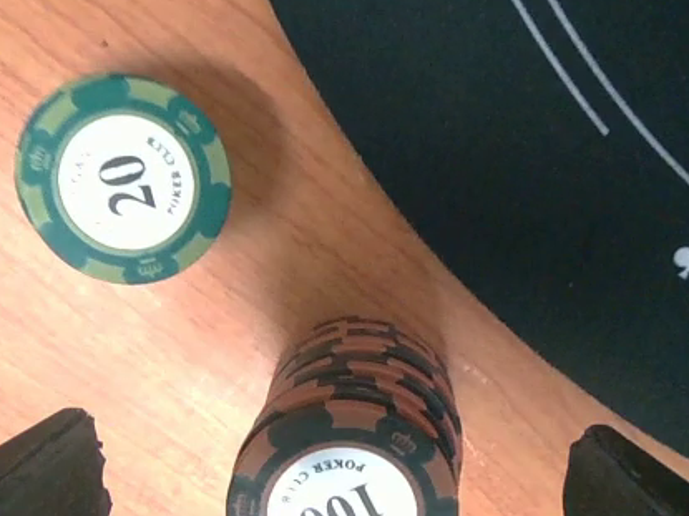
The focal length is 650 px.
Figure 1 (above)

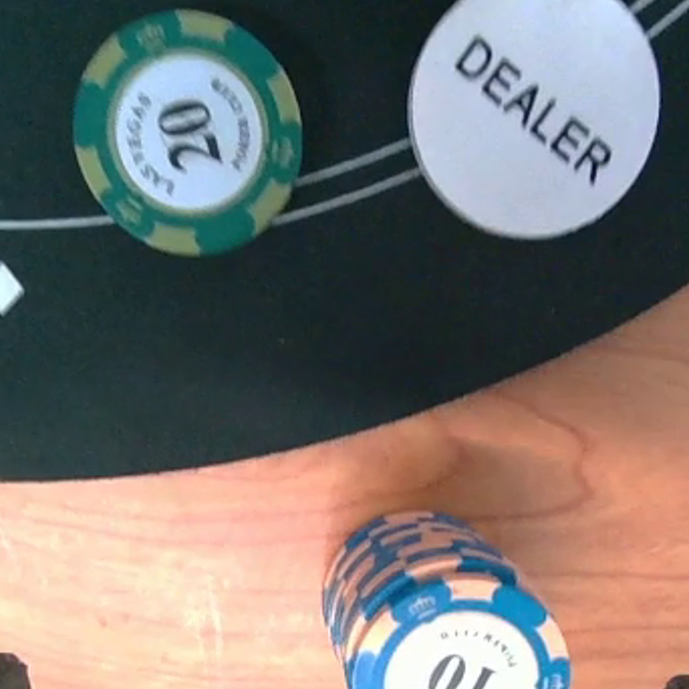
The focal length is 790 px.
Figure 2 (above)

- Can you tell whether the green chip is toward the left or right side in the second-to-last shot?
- Left.
